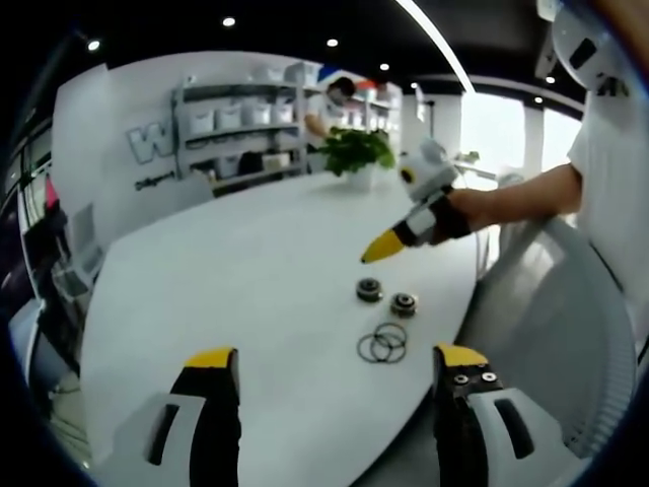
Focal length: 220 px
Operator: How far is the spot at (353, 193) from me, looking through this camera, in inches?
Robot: about 36.4 inches
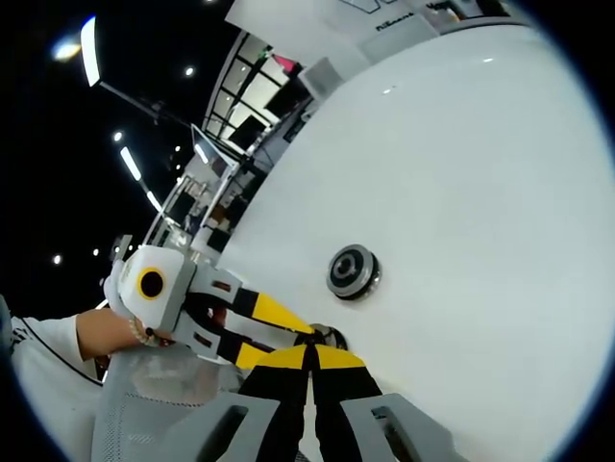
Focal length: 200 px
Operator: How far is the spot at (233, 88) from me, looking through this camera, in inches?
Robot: about 116.4 inches
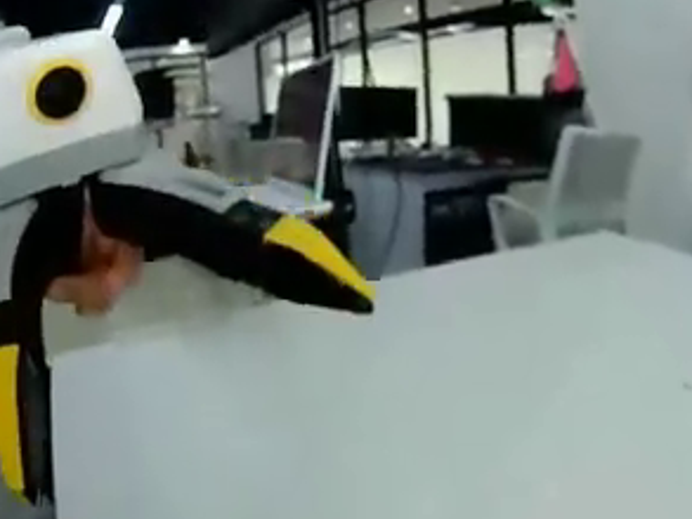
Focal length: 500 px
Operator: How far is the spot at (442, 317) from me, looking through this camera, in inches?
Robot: about 25.2 inches
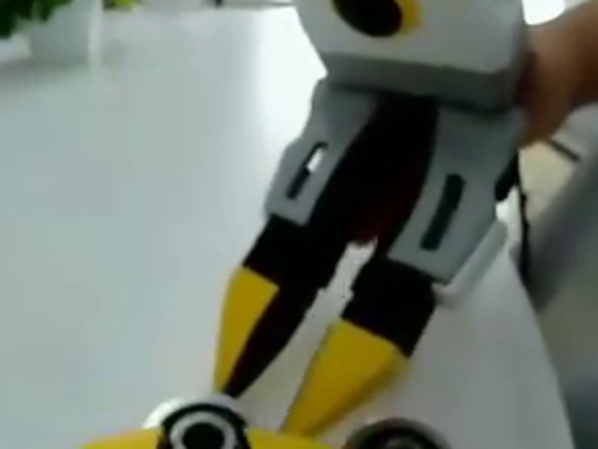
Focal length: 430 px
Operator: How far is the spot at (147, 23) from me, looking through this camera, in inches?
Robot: about 45.3 inches
